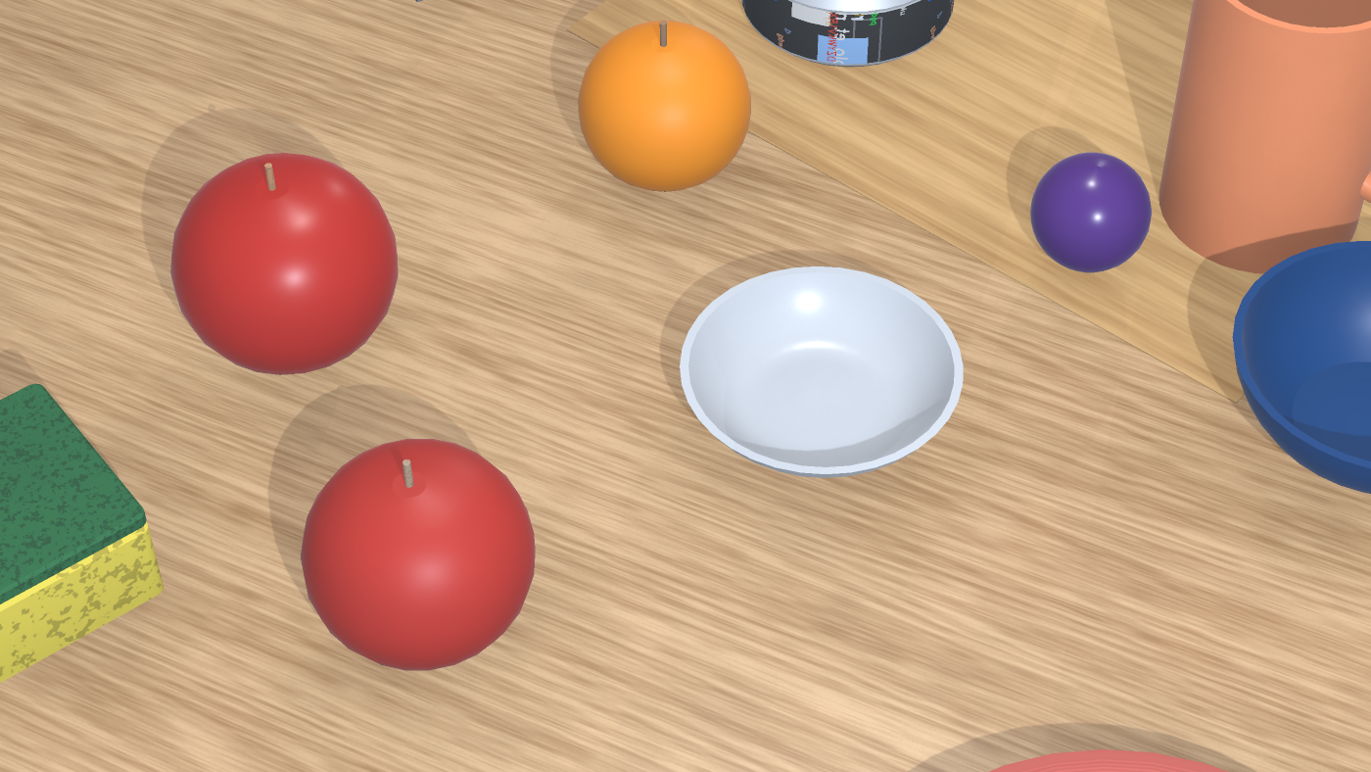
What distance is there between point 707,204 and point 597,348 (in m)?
0.08

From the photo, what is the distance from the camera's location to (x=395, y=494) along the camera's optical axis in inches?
30.13

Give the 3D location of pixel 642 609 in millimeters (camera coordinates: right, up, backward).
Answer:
(-14, -72, -819)

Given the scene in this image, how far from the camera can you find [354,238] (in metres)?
0.85

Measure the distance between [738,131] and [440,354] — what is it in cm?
13.7

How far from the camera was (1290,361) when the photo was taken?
877 mm

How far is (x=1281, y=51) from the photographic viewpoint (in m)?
0.85

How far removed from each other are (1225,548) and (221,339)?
34.0cm

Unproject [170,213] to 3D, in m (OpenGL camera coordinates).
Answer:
(-0.191, 0.064, -0.945)

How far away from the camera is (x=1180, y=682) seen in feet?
2.62

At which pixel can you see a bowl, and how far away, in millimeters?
(821, 371), 883 millimeters

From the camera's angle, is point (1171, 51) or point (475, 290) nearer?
point (475, 290)

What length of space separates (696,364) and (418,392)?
98mm

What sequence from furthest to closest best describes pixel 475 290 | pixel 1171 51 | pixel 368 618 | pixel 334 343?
1. pixel 1171 51
2. pixel 475 290
3. pixel 334 343
4. pixel 368 618

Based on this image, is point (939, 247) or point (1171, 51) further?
point (1171, 51)

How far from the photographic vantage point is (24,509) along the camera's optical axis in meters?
0.80

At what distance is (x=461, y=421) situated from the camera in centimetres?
87.4

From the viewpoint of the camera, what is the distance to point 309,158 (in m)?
0.87
